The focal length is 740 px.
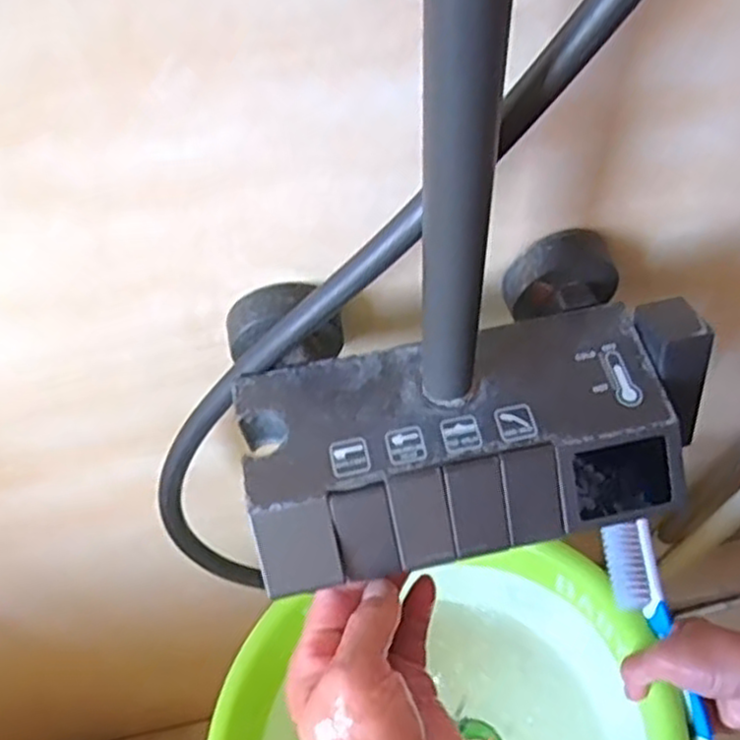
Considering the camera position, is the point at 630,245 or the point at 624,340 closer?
the point at 624,340

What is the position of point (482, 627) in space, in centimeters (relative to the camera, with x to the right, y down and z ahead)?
(10.4, 23.8, 67.3)

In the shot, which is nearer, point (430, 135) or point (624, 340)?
point (430, 135)

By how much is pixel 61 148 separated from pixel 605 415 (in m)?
0.26

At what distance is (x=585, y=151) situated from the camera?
1.116ft

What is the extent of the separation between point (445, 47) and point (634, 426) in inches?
7.80

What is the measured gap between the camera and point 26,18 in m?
0.25

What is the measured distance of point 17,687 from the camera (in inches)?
36.45

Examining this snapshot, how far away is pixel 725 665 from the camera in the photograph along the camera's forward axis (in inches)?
18.14

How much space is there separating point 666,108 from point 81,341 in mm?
303

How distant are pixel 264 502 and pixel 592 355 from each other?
170 mm

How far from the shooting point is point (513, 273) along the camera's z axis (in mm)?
390

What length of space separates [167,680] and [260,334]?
77.2 cm

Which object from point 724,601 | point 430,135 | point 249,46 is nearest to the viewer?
point 430,135

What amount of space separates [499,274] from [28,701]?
0.92 m

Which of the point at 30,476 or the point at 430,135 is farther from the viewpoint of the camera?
the point at 30,476

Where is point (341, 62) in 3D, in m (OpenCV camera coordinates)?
(-0.010, -0.115, 0.286)

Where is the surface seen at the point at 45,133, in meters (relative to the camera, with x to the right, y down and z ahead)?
(-0.120, -0.087, 0.284)

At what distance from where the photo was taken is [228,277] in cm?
36.9

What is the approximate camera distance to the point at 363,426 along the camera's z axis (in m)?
0.34

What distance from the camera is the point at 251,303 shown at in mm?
375

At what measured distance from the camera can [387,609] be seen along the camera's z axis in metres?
0.33

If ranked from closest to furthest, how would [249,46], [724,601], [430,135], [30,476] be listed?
[430,135] < [249,46] < [30,476] < [724,601]
